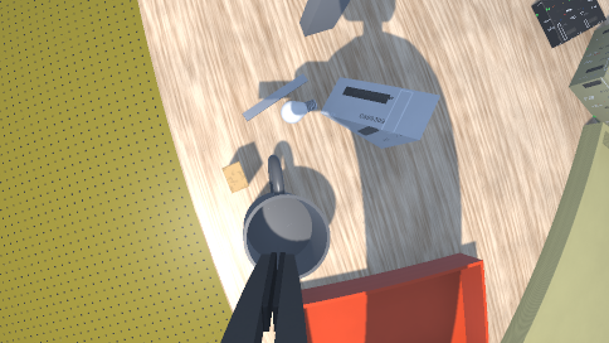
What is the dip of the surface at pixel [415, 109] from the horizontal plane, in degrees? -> 53
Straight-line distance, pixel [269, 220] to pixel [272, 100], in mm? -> 126
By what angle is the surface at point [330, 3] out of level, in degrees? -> 90
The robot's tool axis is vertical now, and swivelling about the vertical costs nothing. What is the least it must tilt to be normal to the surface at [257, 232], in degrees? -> 0
